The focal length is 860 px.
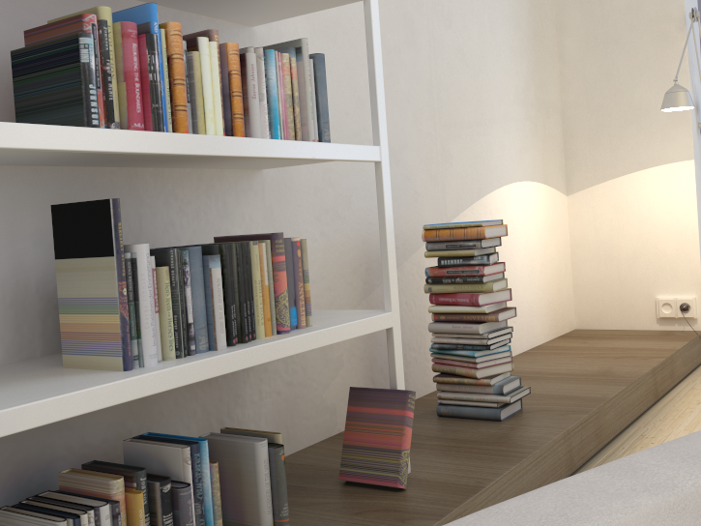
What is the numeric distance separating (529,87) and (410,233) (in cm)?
158

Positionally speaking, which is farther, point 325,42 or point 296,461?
point 325,42

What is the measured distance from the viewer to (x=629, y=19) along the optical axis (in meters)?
4.75

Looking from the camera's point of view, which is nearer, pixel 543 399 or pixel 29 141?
pixel 29 141

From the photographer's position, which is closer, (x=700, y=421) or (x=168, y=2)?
(x=168, y=2)

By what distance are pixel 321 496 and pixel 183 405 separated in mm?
448

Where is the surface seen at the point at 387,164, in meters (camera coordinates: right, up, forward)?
(0.10, 0.28, 2.41)

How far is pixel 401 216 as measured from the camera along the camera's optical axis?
3.39 metres

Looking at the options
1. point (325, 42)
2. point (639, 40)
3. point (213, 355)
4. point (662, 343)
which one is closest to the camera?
point (213, 355)

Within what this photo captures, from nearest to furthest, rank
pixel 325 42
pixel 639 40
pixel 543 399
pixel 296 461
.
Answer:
pixel 296 461
pixel 325 42
pixel 543 399
pixel 639 40

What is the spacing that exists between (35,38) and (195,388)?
108cm

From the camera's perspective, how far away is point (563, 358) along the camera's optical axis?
4.13 m

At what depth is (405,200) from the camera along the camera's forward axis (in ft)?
11.2

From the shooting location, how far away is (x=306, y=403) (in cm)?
283

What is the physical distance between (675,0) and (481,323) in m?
2.62

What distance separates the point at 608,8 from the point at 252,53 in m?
3.40

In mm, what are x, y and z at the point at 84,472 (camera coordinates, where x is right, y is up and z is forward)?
(-545, -429, 1760)

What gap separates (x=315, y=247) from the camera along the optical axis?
2.90m

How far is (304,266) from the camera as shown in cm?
218

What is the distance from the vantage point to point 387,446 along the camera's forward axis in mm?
2344

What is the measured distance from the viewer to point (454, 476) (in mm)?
2407

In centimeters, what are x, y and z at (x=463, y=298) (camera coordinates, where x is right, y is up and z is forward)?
(40, -12, 303)

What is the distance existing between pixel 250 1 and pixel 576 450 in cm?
178
